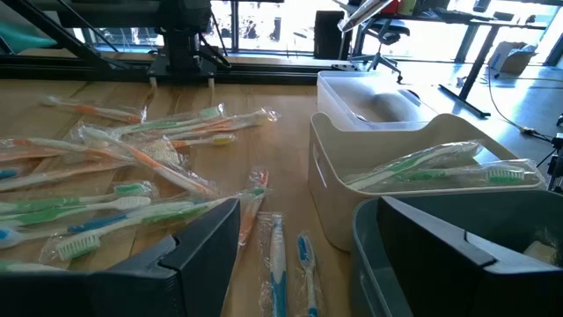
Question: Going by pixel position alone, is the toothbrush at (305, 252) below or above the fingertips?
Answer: Below.

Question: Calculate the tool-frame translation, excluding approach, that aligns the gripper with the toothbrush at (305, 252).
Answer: Right by 0.5 cm and down by 10.9 cm.

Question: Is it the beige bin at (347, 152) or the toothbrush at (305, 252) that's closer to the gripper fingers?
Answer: The toothbrush.

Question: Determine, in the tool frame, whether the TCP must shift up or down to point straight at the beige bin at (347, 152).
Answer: Down.

